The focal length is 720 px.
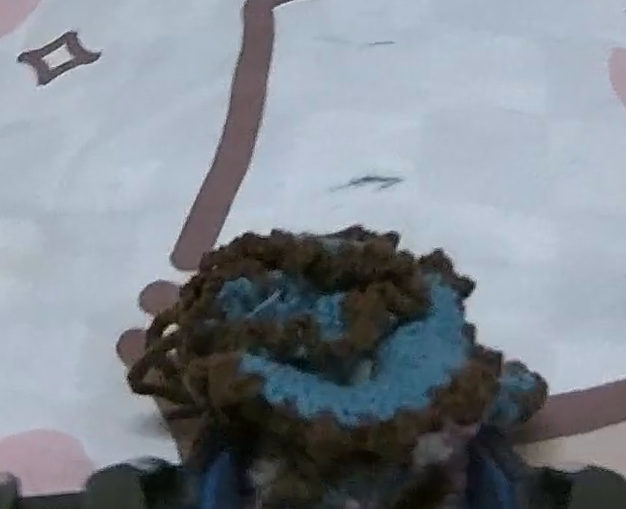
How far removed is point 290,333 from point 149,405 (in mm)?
82

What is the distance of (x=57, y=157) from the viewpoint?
0.765 ft

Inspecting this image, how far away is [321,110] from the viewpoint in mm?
227

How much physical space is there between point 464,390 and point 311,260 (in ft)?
0.13

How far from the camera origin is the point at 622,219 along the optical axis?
19.9 cm

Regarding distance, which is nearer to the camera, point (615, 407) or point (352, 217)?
point (615, 407)

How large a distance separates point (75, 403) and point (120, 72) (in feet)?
0.40

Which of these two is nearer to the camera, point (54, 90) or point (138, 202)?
point (138, 202)

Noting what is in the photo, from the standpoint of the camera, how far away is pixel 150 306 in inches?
7.92

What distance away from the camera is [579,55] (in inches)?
9.03

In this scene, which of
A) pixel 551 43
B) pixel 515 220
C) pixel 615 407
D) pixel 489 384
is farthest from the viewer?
pixel 551 43

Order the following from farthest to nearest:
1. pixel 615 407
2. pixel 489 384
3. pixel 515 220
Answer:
1. pixel 515 220
2. pixel 615 407
3. pixel 489 384

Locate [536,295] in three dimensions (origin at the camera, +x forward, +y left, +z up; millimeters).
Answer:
(191, -61, -11)

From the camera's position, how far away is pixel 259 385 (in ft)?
0.36

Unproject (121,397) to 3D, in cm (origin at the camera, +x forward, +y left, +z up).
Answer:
(18.9, 5.2, -3.9)

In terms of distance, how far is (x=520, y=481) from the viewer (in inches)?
3.92

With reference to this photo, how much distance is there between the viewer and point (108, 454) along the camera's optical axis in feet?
0.59

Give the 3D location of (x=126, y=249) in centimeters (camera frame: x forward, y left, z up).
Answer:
(21.1, 5.6, 0.1)

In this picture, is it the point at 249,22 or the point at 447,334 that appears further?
the point at 249,22

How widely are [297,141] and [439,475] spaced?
0.427ft

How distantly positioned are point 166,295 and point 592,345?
119 millimetres

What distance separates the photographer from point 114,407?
0.19m

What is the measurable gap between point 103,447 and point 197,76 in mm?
128
